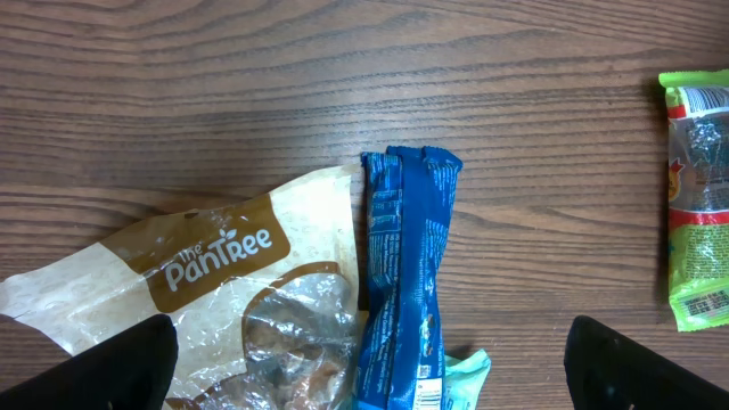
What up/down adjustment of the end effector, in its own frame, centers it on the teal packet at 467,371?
down: 5.0 inches
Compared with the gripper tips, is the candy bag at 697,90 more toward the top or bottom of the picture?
top
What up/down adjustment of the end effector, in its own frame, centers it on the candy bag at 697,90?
up: 1.3 inches
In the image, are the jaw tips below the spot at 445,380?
no
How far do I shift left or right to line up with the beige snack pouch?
left: 2.4 inches
